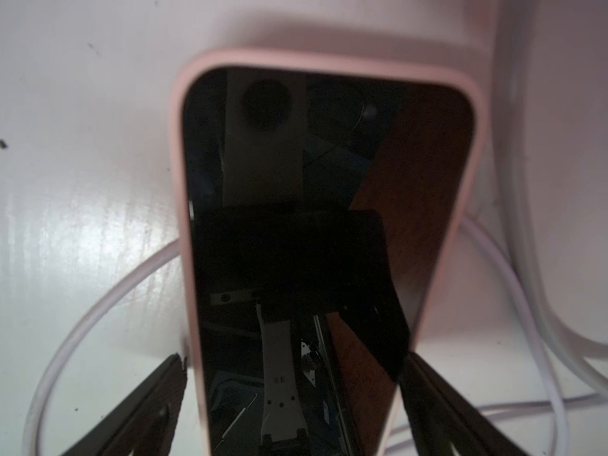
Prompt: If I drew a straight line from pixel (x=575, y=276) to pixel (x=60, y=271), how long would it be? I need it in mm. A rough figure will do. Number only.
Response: 183

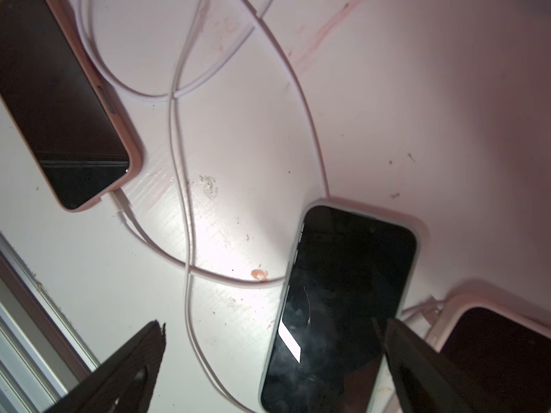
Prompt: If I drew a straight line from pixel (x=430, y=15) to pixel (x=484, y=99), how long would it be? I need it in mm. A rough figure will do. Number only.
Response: 57

